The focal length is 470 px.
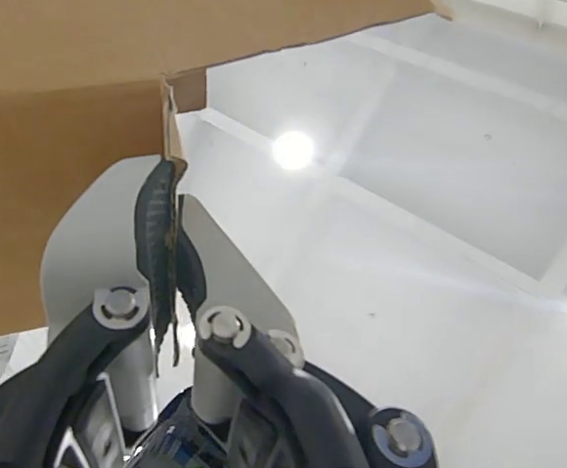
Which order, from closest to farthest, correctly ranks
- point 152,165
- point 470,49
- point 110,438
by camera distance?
point 110,438 < point 152,165 < point 470,49

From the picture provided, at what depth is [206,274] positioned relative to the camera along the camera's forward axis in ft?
0.319

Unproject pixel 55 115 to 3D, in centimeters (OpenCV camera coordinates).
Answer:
(-6.2, -3.3, 11.8)

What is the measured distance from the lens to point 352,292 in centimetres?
446.3

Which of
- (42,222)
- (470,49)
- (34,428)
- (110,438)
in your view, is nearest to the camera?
(34,428)

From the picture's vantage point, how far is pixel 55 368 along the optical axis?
7.0 centimetres

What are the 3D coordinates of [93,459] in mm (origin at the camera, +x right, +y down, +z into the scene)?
(-32, 39, 76)

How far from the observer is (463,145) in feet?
14.108

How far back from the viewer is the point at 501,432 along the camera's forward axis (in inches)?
153.08

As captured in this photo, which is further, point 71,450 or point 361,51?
point 361,51

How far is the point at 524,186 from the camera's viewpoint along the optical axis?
162.46 inches

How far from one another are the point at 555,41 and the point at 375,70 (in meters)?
1.349

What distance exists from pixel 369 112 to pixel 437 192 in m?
0.928

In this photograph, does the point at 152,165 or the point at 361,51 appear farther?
the point at 361,51

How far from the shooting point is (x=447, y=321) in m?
4.151

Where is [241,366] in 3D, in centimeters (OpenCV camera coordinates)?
(-0.7, 2.2, 8.1)

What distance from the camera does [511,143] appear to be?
13.665ft

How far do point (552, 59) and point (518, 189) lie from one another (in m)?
1.044

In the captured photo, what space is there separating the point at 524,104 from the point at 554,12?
2.377 feet

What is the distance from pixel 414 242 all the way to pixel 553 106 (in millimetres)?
1468

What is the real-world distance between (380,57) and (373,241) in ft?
5.572

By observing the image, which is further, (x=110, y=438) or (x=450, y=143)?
(x=450, y=143)

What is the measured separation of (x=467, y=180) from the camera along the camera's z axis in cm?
428.6
